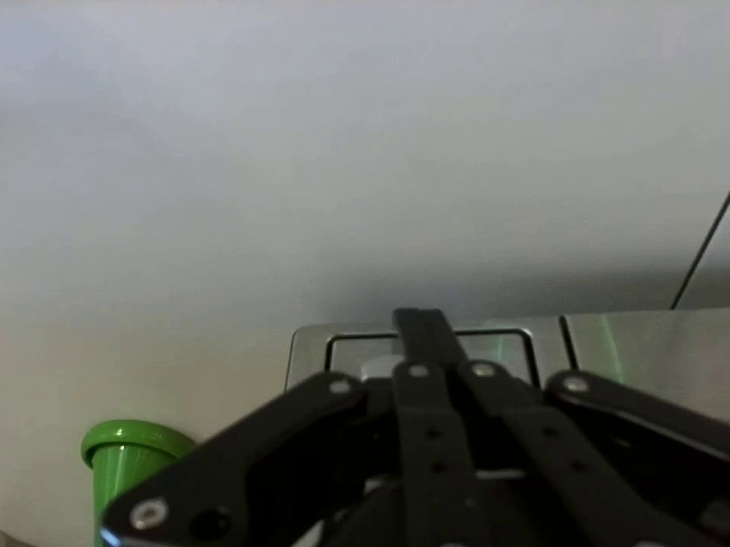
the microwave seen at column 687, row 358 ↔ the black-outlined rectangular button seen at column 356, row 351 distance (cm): 9.7
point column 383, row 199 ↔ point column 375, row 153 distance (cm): 1.9
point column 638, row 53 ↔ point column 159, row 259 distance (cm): 16.9
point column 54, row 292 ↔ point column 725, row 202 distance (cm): 24.8
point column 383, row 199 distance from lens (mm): 187
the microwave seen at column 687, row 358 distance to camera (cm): 17.2
